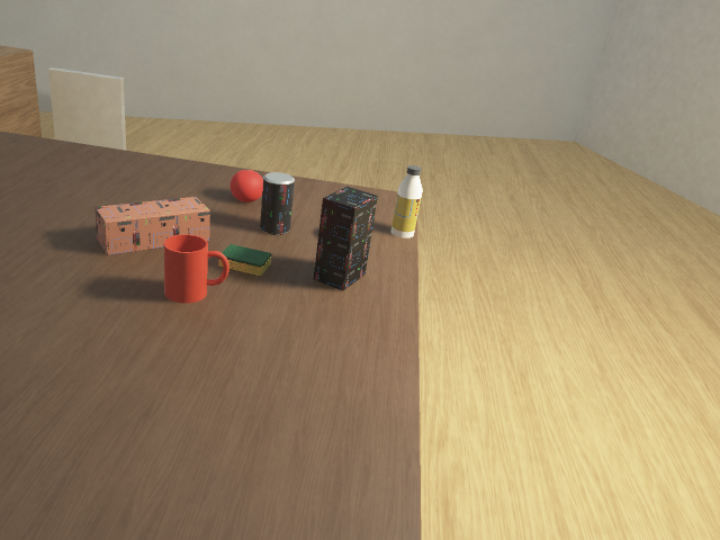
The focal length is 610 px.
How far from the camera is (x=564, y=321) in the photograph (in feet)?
8.28

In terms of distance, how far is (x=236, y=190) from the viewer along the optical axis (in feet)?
4.61

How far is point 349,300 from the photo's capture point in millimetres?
1095

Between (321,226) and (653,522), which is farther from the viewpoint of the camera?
(653,522)

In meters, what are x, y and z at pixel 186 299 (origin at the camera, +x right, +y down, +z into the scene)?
(-0.293, 0.050, 1.008)

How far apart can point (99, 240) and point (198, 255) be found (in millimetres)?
298

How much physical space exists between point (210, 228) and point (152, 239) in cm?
15.5

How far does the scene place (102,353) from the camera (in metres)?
0.86

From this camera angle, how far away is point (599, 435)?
1.91 meters

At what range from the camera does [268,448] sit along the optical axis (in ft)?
2.44

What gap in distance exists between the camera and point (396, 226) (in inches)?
54.23

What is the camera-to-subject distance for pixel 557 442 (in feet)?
6.06

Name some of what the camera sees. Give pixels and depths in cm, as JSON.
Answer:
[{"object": "sponge", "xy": [246, 260], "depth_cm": 112.4}, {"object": "bottle", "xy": [407, 204], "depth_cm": 134.5}, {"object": "box", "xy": [150, 223], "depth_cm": 114.0}]

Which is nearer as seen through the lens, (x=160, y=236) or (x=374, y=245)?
(x=160, y=236)

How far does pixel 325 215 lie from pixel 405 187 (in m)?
0.31

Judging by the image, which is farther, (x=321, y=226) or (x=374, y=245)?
(x=374, y=245)

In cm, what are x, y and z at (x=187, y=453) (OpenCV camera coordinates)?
(-20.7, 22.0, 71.7)

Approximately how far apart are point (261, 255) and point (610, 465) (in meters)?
1.26
